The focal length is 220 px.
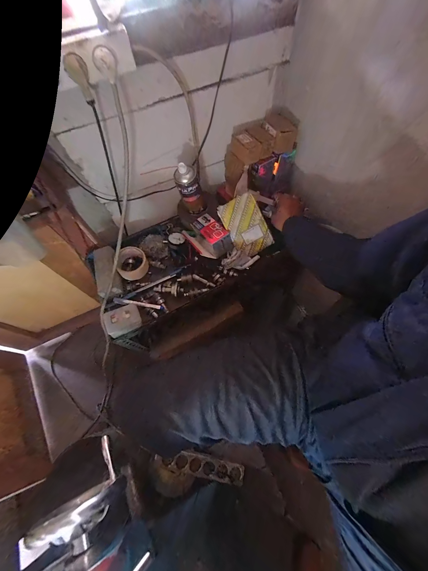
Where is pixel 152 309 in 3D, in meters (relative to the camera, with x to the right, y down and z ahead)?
(-0.176, 0.068, 0.642)

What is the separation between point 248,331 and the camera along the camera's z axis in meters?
0.82

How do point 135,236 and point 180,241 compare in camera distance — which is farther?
point 135,236

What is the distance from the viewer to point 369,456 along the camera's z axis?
231 mm

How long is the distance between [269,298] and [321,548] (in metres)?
0.77

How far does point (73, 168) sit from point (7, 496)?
3.374 ft

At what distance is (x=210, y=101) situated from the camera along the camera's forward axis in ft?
1.81

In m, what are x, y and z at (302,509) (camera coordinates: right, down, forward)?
(0.298, 0.753, 0.750)

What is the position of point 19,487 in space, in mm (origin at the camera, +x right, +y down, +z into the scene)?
(-660, 689, 758)

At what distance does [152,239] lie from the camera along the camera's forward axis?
0.73m

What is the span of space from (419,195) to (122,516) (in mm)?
772

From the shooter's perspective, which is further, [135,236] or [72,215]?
[135,236]

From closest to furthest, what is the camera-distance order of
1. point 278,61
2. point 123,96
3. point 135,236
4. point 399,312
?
point 399,312
point 123,96
point 278,61
point 135,236

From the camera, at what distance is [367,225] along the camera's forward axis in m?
0.57

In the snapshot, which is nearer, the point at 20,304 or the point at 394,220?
the point at 394,220

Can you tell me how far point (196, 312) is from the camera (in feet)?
2.65

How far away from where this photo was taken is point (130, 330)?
24.14 inches

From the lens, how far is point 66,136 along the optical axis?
0.51 meters

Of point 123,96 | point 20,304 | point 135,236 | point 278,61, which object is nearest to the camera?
point 123,96

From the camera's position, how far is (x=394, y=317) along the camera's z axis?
21.1 centimetres

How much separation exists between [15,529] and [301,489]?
0.86 meters

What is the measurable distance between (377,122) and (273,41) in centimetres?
31.5

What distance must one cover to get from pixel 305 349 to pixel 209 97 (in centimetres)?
63.0
